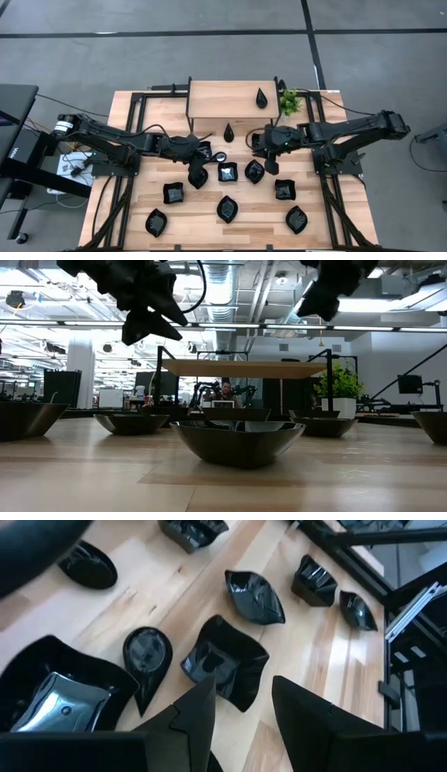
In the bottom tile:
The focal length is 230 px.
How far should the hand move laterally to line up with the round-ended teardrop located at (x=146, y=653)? 9.2 centimeters left
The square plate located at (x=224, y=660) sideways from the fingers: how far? 1.0 centimeters left
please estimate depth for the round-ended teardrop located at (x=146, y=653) 23.3 centimeters
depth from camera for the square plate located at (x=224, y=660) 27.6 centimeters
